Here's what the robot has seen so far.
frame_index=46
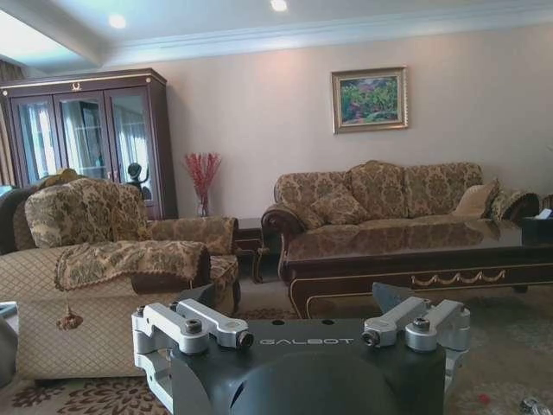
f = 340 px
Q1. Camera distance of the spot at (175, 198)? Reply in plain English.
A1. 376cm, roughly.

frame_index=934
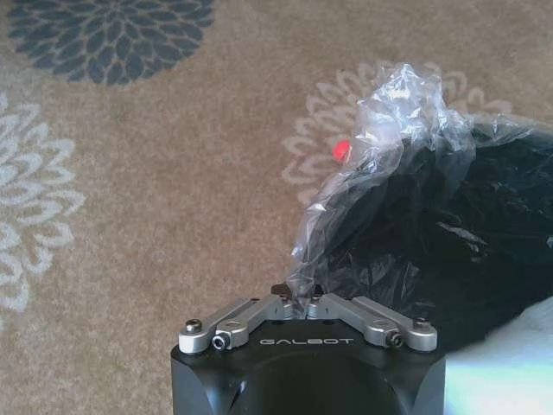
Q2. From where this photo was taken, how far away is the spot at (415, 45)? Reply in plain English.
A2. Looks like 66cm.

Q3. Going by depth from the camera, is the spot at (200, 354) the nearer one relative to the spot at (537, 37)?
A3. Yes.

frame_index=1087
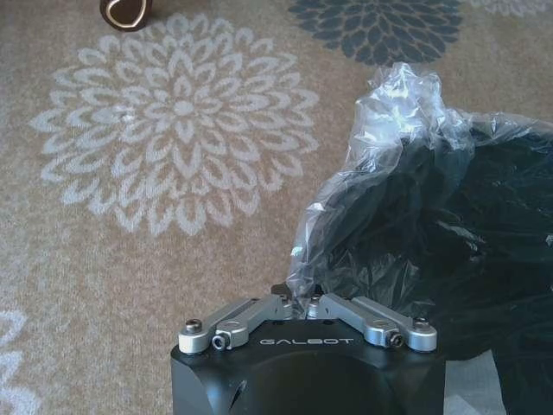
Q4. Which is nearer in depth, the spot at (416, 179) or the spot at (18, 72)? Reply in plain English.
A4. The spot at (416, 179), I think.

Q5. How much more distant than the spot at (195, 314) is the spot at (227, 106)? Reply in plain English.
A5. The spot at (227, 106) sits 13cm further back.

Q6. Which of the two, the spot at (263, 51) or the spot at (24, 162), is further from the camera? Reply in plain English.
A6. The spot at (263, 51) is deeper.

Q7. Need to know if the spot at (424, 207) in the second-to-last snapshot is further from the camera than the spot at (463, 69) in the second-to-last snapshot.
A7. No.

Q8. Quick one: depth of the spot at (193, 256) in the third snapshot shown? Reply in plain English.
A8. It's roughly 46cm from the lens.

